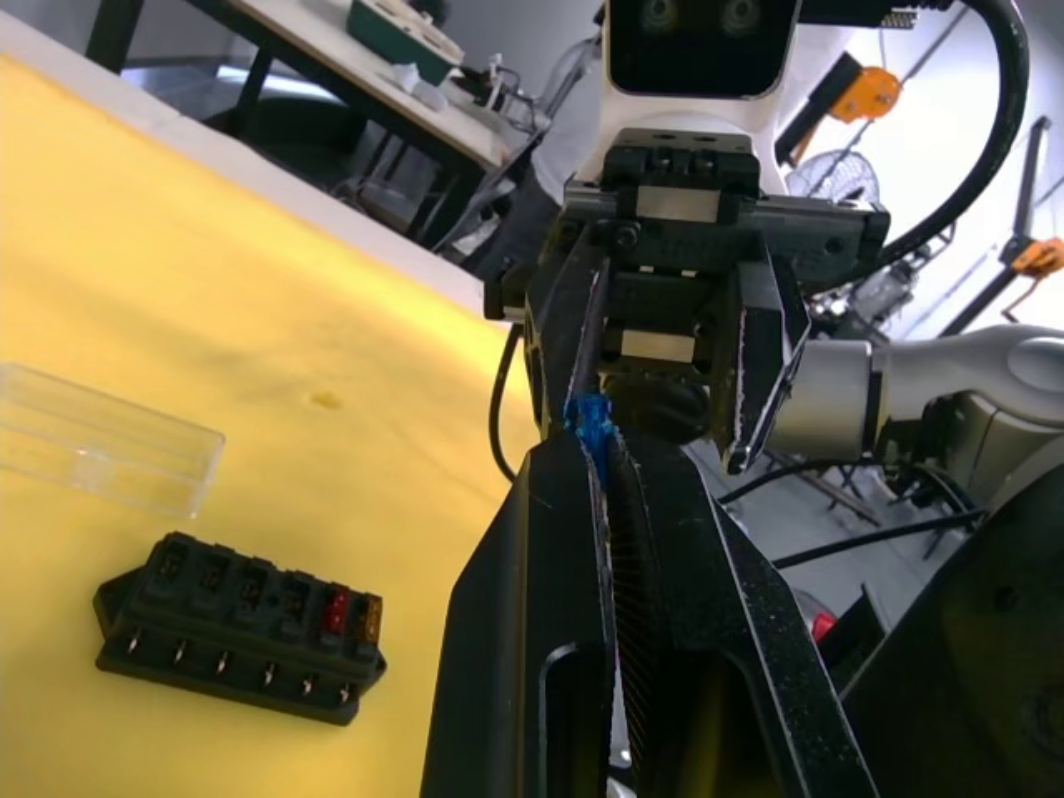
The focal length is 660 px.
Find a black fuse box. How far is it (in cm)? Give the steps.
Location: (208, 619)
Edges: (99, 591), (382, 657)
Apparent span = √((382 - 99)² + (657 - 591)²) = 291 px
Physical span ≈ 10.2 cm
Depth = focal length × physical span / apparent span = 660 × 10.2 / 291 = 23.1 cm
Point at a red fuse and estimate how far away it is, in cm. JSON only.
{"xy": [338, 605], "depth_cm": 24.7}
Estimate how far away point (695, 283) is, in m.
0.162
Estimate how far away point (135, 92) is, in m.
0.641
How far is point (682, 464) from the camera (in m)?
0.077
